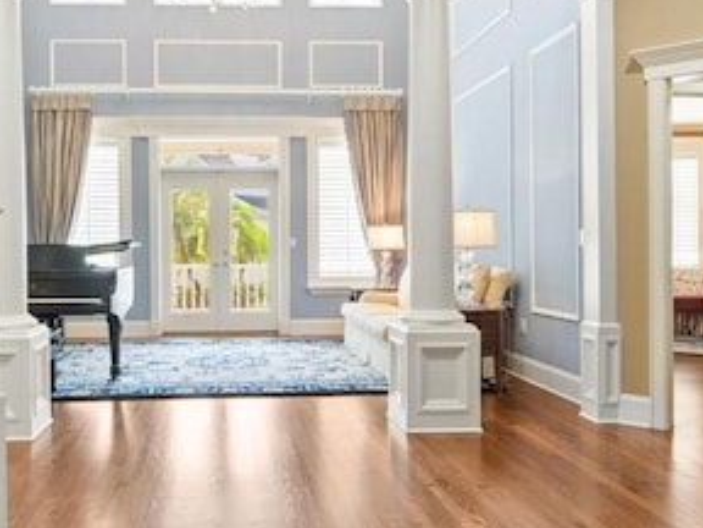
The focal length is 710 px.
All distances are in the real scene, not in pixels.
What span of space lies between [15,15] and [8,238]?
1322 mm

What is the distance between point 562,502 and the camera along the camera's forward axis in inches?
126

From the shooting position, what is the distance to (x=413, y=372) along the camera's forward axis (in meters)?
4.22

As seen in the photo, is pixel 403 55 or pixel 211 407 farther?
pixel 403 55

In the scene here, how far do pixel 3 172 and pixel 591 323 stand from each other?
367 cm

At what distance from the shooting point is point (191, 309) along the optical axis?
8.32m

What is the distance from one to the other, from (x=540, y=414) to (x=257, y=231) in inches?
180

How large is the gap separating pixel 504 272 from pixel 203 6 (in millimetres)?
4594

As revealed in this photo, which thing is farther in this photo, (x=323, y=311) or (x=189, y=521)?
(x=323, y=311)

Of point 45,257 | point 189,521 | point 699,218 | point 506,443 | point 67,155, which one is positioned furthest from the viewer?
point 699,218

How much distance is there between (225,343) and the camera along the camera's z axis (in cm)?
762

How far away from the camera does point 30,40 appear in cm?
751

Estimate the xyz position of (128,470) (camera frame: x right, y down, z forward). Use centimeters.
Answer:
(-110, 100, 341)

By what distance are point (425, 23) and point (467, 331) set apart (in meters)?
1.85

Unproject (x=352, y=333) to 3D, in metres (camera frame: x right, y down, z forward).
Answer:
(-0.03, 0.65, 6.92)

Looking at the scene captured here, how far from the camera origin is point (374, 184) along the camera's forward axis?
822 centimetres

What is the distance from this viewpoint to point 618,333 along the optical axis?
4.57 metres

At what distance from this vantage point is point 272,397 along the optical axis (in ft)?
16.6

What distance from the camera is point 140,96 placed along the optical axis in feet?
25.5

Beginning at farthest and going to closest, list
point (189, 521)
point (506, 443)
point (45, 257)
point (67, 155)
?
point (67, 155)
point (45, 257)
point (506, 443)
point (189, 521)

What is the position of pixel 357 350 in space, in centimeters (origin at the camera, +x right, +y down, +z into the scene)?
(2, 80, 677)

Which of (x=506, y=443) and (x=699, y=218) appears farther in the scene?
(x=699, y=218)

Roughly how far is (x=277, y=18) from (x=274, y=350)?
12.4 ft
